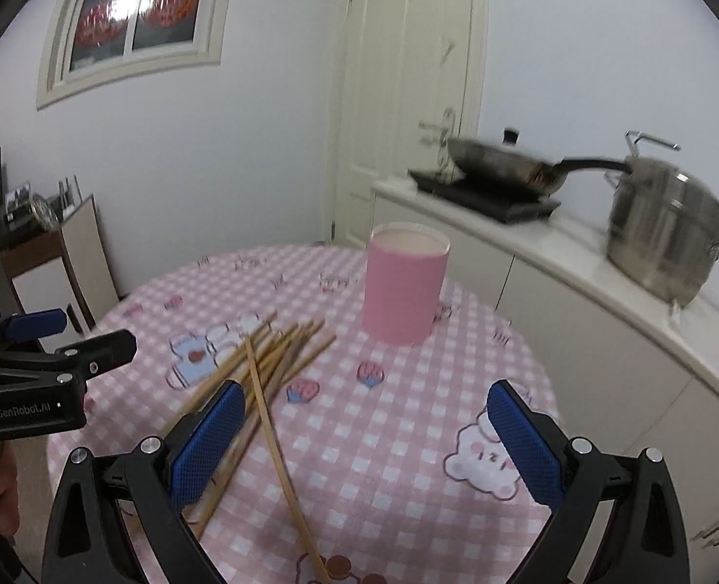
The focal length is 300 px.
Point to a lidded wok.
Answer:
(503, 164)

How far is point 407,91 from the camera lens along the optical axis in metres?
1.075

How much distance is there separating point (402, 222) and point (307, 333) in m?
0.413

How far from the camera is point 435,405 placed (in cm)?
24.8

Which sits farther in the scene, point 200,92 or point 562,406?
point 200,92

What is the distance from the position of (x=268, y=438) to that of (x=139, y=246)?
62.34 inches

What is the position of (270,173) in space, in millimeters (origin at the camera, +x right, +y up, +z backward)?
(-500, 668, -1543)

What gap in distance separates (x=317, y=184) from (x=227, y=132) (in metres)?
0.645

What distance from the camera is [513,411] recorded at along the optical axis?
3.54 inches

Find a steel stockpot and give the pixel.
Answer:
(667,225)

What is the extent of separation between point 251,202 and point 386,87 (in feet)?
3.118

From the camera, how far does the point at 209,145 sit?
1.274 meters

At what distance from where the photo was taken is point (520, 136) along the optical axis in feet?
2.528

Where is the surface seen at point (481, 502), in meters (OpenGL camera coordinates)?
(0.088, -0.153, -0.165)

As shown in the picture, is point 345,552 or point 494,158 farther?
point 494,158

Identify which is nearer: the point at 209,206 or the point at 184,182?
the point at 184,182

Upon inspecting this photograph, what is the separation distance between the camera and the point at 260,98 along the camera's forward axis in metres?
1.281

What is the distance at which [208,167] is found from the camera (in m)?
1.326

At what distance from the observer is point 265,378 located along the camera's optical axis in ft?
0.836
